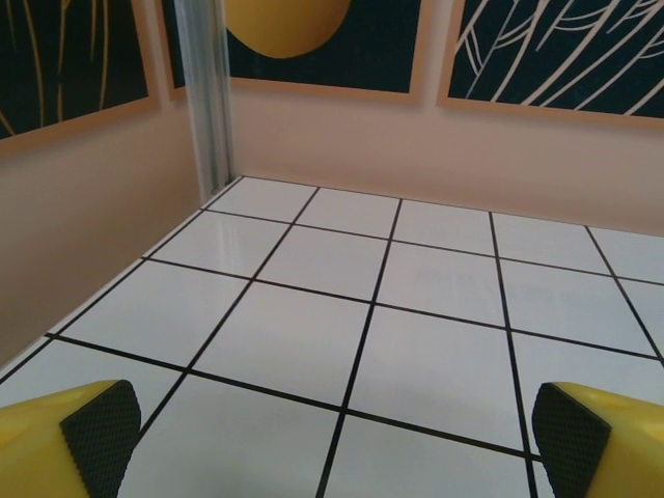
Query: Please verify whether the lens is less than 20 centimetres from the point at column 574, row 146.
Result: No
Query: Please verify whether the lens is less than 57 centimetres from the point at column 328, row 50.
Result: Yes
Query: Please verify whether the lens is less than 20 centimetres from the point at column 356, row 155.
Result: No
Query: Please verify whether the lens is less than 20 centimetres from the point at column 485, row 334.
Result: No
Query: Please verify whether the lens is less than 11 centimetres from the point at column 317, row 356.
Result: No
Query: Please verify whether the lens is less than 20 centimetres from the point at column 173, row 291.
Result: No
